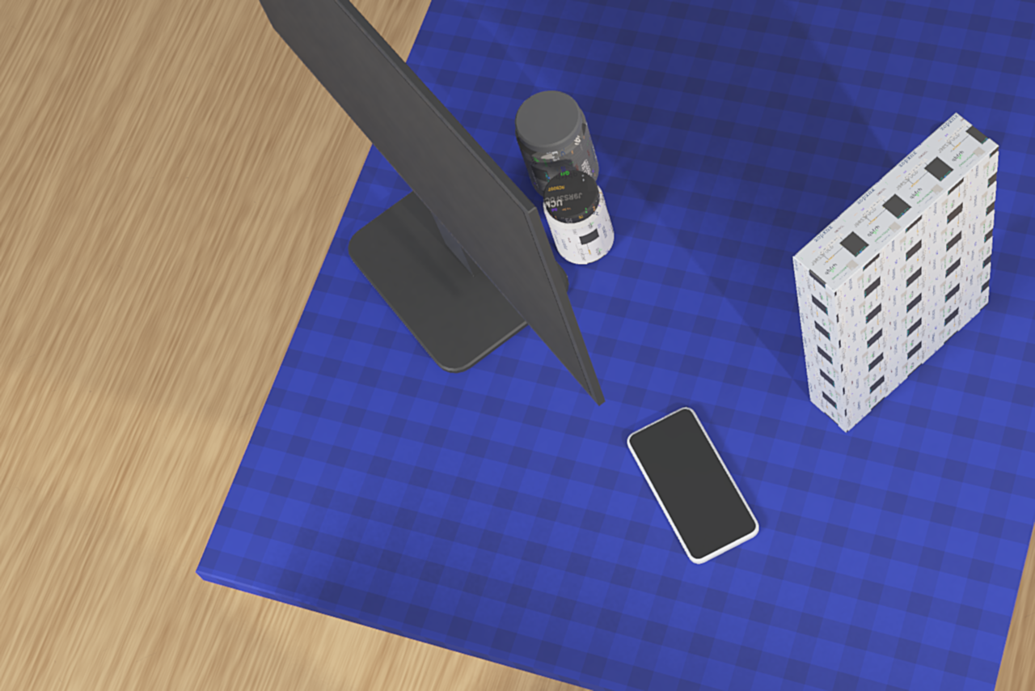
How far is the jar near (577, 217) from where the picture was taken?

Approx. 6.4 ft

How far is the box near (897, 272) from where the picture was taken?

Approx. 5.6 ft

How far is the phone near (692, 485) from where the picture was taken?

Approx. 6.2 ft

How far is the monitor near (457, 198) from where the picture was taken?

Approx. 5.7 ft

How far is the point at (378, 21) from where the picture was taken?

Approx. 10.3 ft

